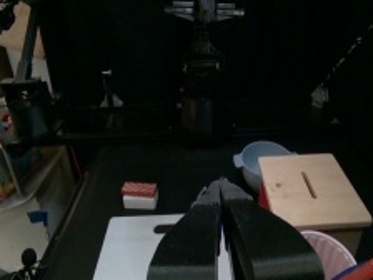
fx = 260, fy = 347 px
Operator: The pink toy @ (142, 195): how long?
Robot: 78 millimeters
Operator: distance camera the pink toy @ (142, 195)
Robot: 577 millimeters
